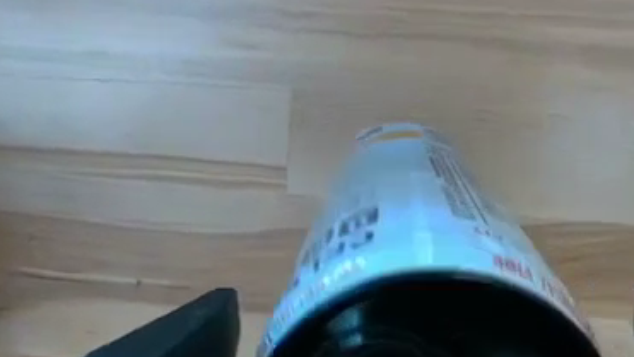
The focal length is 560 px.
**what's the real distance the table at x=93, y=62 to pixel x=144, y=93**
Approx. 2.2 centimeters.

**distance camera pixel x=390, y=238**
Approx. 8.1 centimeters.

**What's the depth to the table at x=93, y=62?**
Approx. 23.0 centimeters.

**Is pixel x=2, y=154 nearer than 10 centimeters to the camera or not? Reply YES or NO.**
NO.

